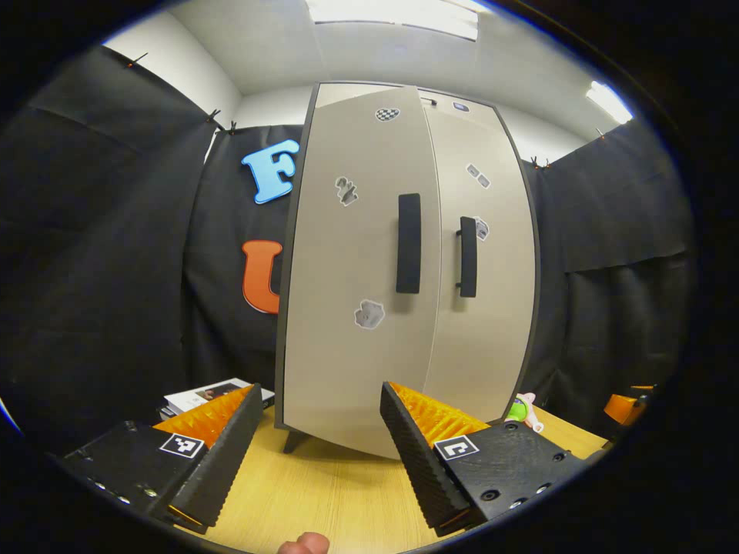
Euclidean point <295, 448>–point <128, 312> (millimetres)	778
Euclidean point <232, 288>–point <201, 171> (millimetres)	682
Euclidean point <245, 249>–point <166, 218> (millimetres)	390
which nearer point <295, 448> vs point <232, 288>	point <295, 448>
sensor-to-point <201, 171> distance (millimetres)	880
